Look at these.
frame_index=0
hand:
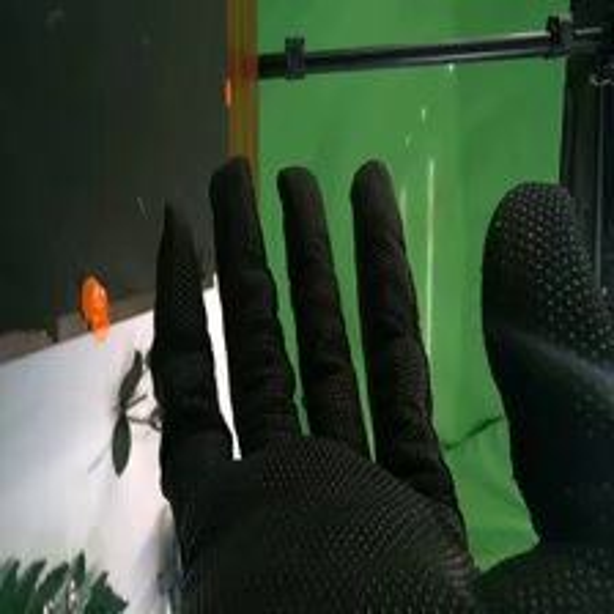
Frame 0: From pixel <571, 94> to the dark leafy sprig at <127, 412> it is 1.69 m.
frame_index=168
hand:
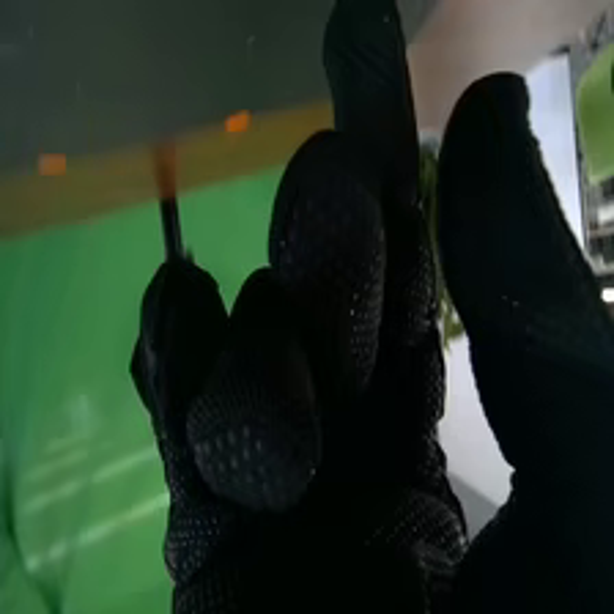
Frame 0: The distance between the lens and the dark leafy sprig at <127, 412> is 0.19 m.
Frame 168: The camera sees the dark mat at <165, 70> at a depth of 0.20 m.
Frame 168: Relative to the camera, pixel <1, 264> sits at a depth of 1.07 m.
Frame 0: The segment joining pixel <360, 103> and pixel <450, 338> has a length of 0.67 m.
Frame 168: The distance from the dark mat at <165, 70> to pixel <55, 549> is 1.34 m.
